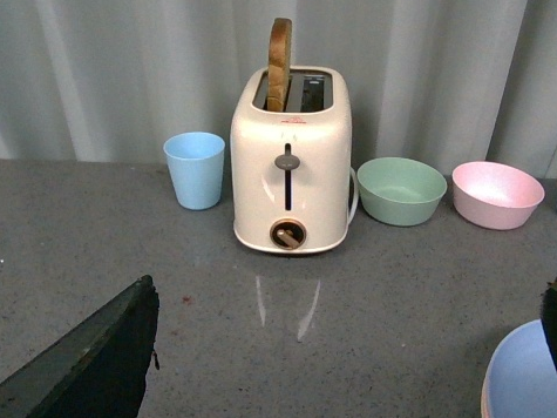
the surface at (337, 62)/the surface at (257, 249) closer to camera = The surface at (257, 249).
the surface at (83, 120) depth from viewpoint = 700 millimetres.
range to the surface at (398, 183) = 673 millimetres.
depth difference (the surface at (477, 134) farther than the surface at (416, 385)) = 270 millimetres.
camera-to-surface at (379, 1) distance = 597 millimetres.
